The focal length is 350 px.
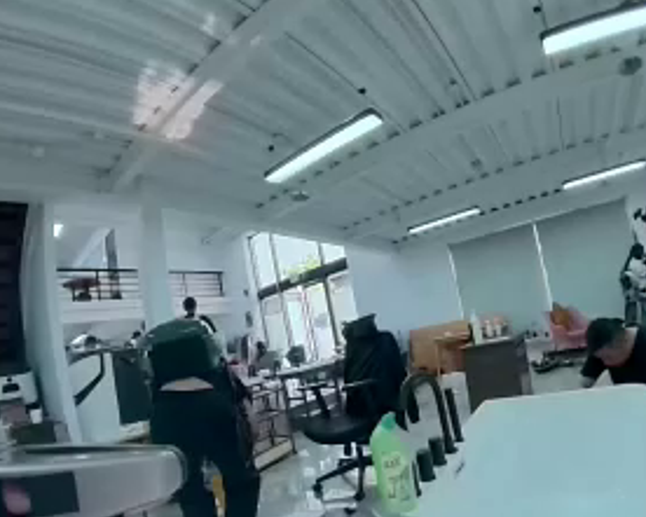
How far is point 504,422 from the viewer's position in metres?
1.141

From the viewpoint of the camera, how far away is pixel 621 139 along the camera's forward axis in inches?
145.45

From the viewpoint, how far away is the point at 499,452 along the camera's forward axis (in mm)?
909

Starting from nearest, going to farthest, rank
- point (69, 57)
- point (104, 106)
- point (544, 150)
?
point (69, 57) → point (104, 106) → point (544, 150)

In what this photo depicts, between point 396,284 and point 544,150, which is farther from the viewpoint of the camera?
point 396,284

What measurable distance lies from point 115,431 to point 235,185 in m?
2.842

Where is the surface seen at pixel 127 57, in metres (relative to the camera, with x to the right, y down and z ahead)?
(-1.213, -1.308, 2.009)

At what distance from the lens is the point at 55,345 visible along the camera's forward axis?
8.004ft

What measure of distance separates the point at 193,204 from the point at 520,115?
11.818ft

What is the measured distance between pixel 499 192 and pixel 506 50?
2.654 meters

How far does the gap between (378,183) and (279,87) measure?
7.485 feet

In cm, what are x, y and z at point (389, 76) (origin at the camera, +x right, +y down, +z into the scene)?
(50.8, -146.9, 272.1)

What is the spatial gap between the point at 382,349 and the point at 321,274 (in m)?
3.074

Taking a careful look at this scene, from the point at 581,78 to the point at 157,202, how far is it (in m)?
4.058

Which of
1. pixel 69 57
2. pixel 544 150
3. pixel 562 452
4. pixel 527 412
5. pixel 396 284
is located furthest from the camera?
pixel 396 284

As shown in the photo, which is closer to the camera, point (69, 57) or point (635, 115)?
point (69, 57)

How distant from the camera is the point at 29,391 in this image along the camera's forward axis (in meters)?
2.679

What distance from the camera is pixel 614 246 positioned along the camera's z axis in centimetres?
449.8

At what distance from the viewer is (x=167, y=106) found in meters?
2.469

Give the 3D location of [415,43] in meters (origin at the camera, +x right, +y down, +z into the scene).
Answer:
(0.636, -1.580, 2.397)

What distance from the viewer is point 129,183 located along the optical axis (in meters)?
3.280

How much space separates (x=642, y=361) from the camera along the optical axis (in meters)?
1.288

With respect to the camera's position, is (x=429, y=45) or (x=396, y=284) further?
(x=396, y=284)
